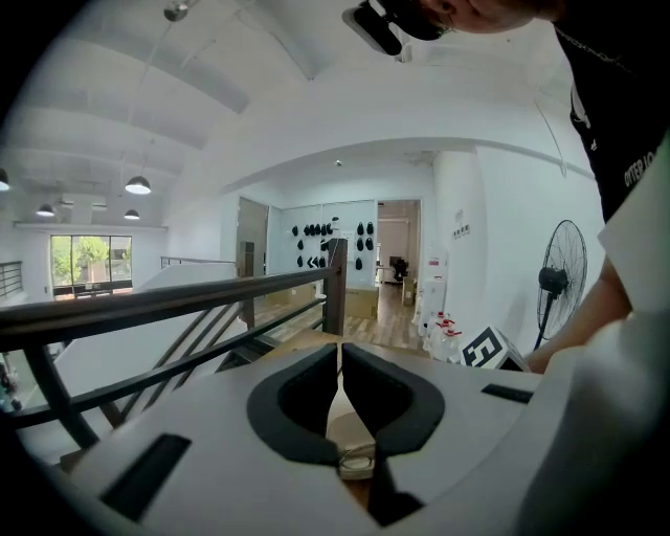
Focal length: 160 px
Tell me the distance between point (304, 135) and point (266, 156). Report lengths in meters.
0.55 m
Tell me the distance between point (252, 232) and the railing @ (209, 298). Report lengths in meters.
3.36 m
Tell me the distance between point (222, 270) and point (191, 235). Report lengths in meters.
2.31 m
Tell me the distance between point (422, 324) and point (337, 178). Report lengths in meters.
3.34 m
The railing @ (209, 298) closer than 0.17 m to the lens? Yes or no?
No
Looking at this photo, what's the depth of point (266, 156) in meters?
1.61 m
What distance separates point (252, 232) from the camera in meters?
3.28 m
